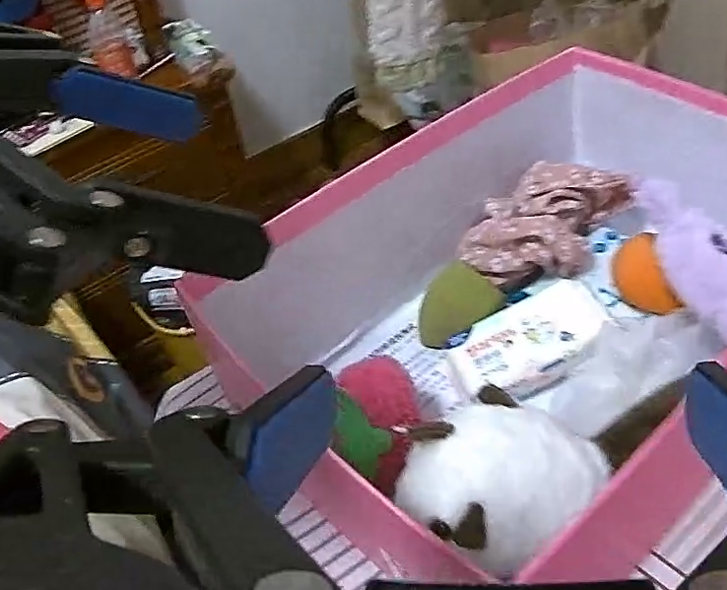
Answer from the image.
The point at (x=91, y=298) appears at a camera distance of 113.1 centimetres.
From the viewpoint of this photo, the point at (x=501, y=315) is 37.2 centimetres away.
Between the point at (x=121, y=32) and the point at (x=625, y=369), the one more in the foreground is the point at (x=625, y=369).
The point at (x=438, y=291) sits 39.2 centimetres from the camera.
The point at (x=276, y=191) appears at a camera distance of 166.4 centimetres.
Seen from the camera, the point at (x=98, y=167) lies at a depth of 106.4 centimetres.
